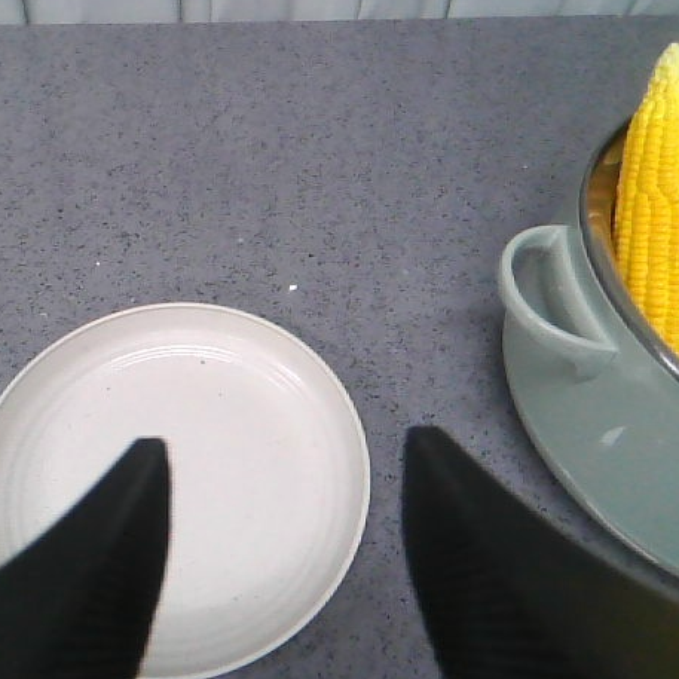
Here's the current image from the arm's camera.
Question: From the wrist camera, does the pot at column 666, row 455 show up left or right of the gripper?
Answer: Right

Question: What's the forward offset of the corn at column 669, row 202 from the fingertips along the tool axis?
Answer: 0.221m

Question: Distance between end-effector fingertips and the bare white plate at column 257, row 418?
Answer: 0.284m

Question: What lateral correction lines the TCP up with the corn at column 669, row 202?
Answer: 0.175m right

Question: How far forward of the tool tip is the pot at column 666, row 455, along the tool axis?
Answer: 0.156m

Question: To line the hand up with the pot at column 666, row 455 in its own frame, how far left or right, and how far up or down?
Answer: 0.158m right and 0.100m down

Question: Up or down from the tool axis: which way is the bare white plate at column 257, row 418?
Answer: Down

